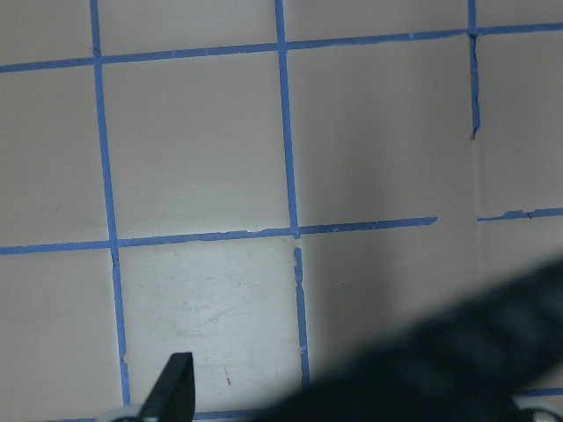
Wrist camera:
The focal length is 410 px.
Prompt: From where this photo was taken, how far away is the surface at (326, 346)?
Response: 539 mm

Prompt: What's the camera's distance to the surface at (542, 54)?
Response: 522 mm

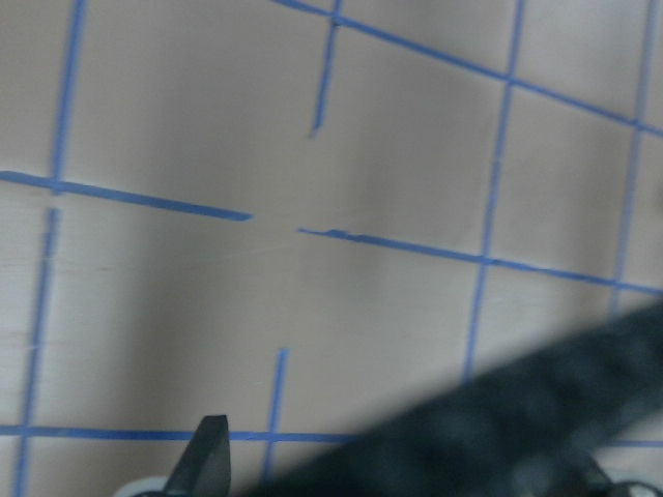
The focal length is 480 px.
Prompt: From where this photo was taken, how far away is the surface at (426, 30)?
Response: 536 mm

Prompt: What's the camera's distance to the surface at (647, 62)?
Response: 616 mm

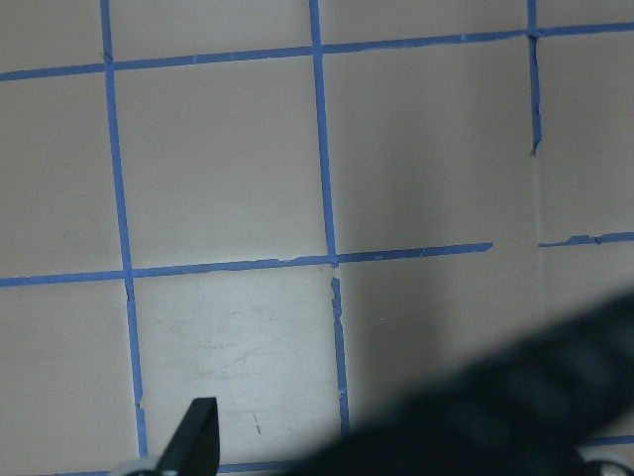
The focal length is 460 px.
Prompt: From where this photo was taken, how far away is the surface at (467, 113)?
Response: 524 mm

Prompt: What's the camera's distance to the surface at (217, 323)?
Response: 536 mm

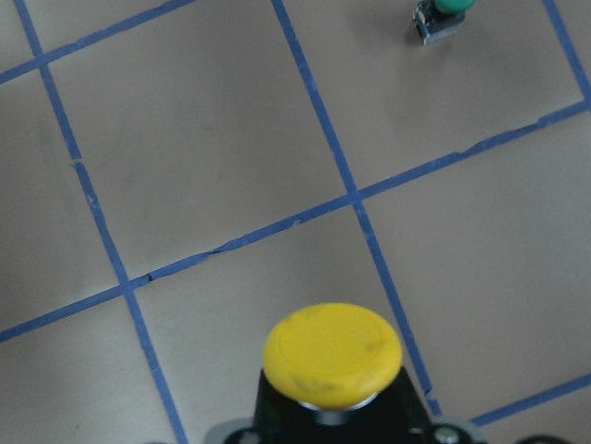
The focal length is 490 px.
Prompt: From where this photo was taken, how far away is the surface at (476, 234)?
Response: 465 mm

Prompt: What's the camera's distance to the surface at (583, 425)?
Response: 459 mm

